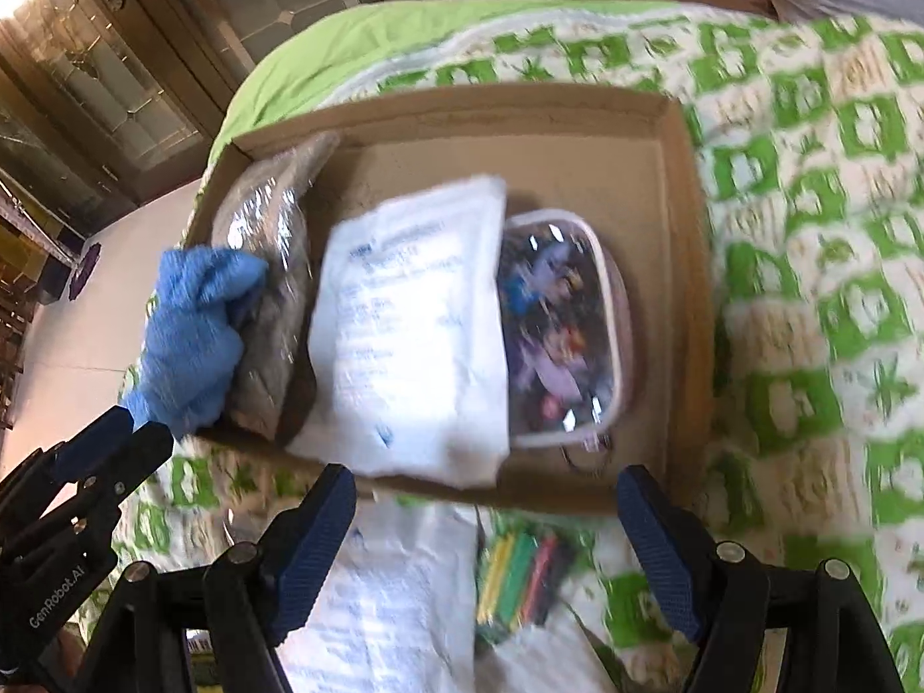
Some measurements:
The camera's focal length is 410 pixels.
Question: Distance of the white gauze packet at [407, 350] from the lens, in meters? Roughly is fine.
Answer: 0.18 meters

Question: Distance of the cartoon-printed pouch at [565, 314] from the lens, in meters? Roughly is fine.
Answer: 0.17 meters

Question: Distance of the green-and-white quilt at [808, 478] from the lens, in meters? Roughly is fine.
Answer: 0.12 meters

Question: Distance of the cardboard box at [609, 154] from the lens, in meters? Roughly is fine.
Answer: 0.19 meters

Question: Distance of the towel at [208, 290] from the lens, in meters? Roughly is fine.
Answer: 0.17 meters

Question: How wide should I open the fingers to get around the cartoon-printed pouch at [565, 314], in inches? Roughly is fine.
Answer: 2 inches

